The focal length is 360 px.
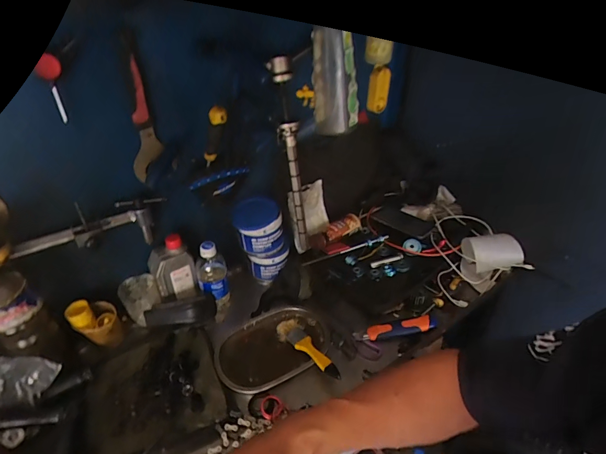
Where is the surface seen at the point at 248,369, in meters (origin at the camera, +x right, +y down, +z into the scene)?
(-0.100, 0.260, 0.658)

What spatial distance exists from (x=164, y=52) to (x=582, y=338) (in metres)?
0.644

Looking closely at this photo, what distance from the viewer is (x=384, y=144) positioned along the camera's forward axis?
0.873 meters

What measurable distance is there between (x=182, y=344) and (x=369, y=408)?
0.480 metres

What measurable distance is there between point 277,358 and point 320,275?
0.207 metres

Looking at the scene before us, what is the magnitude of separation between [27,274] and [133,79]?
0.378m

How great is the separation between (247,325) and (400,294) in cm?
32.8

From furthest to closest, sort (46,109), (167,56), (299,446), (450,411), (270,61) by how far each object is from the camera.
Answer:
(270,61) → (167,56) → (46,109) → (450,411) → (299,446)

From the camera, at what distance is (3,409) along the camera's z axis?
1.892ft

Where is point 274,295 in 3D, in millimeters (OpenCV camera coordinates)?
(-63, 153, 800)

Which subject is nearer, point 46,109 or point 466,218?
point 46,109

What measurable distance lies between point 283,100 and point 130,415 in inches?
24.80

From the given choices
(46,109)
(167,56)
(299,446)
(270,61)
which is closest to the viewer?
(299,446)

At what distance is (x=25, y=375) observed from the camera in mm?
596

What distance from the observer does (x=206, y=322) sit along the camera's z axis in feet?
2.496

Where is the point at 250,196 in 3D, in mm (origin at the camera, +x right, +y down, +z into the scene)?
(-116, -68, 805)

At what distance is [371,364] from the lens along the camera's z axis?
0.683 metres

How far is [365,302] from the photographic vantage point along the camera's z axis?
773mm

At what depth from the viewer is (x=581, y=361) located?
26.9 cm

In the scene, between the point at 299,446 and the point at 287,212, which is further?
the point at 287,212

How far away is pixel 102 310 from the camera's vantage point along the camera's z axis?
68.8cm

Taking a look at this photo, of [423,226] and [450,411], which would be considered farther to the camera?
[423,226]

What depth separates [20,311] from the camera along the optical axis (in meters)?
0.541
